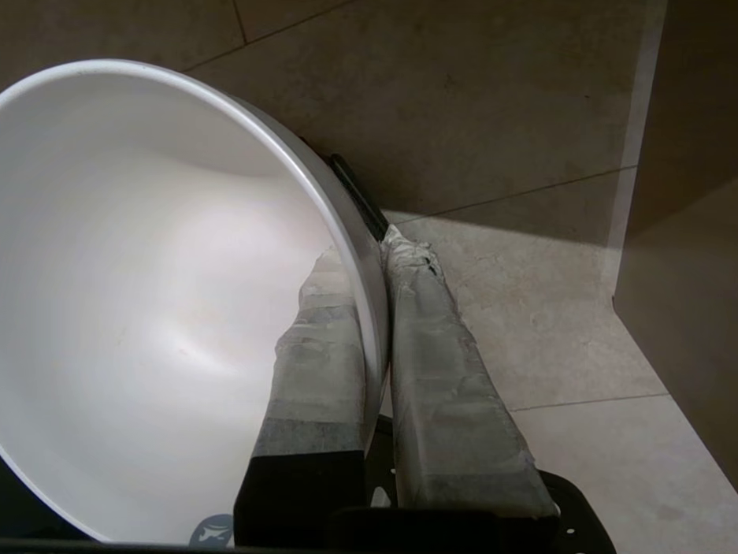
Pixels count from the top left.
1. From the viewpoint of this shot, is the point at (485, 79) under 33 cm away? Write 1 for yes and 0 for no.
0
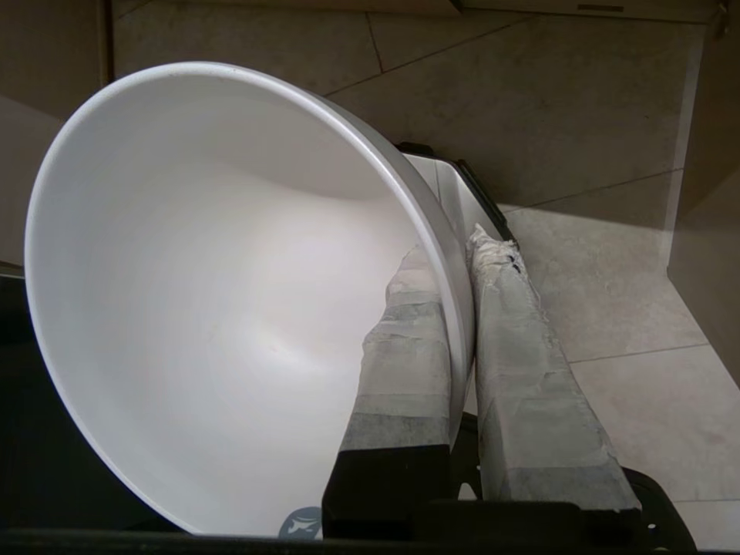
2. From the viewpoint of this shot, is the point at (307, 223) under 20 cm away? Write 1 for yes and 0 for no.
1
